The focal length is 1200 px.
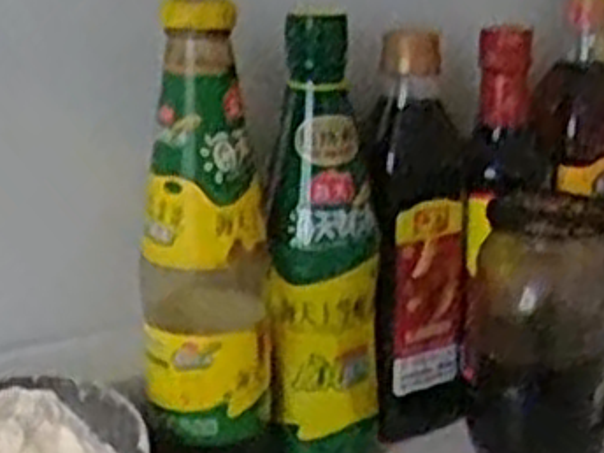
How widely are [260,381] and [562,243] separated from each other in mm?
184

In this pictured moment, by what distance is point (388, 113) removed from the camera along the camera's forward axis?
2.289 ft

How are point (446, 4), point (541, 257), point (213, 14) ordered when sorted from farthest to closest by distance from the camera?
1. point (446, 4)
2. point (541, 257)
3. point (213, 14)

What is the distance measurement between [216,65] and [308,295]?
14.0cm

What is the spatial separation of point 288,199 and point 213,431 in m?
0.13

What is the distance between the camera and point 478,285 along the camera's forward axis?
2.363 ft

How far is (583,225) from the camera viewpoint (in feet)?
2.19

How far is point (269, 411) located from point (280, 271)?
78mm

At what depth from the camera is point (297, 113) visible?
0.65 m

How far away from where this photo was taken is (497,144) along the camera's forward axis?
0.73 m

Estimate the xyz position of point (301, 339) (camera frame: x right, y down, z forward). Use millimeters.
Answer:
(0, 63, 666)

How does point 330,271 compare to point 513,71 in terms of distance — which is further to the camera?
point 513,71

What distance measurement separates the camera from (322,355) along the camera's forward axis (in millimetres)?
669

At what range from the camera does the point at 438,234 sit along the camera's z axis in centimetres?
71.2

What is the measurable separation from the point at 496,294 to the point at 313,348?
0.12 meters

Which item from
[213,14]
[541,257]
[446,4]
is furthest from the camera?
[446,4]

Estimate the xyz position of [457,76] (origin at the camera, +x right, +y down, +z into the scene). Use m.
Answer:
(0.097, -0.094, 0.752)

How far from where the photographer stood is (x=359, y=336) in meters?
0.68

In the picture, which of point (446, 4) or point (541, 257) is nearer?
point (541, 257)

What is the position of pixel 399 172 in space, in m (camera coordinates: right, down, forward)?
(0.057, -0.031, 0.705)

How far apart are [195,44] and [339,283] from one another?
0.15 m

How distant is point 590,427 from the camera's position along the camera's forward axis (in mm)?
703

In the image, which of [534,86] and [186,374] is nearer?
[186,374]
